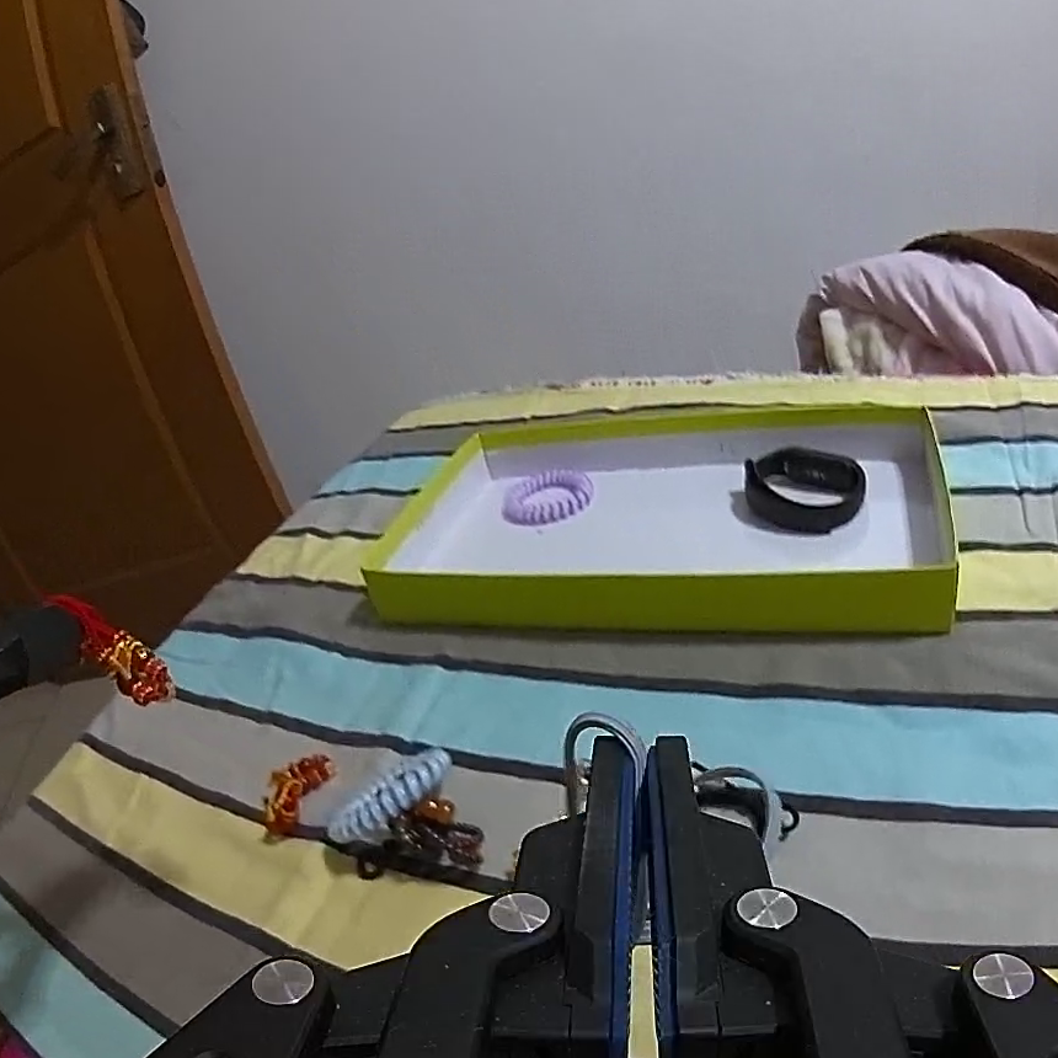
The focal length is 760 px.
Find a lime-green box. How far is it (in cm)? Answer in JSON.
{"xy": [667, 551], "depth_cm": 38.1}
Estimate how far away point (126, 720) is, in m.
0.353
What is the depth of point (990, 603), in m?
0.302
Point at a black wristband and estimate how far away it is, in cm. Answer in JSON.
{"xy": [803, 469], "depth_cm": 40.0}
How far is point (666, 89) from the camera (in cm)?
117.7
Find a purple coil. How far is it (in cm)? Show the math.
Pixel: (550, 496)
Endpoints: (502, 511), (592, 485)
Apparent span = sqrt((592 - 502)^2 + (511 - 485)^2) = 94 px
Real span ≈ 5.5 cm
Depth = focal length * real span / apparent span = 760 * 5.5 / 94 = 44.5 cm
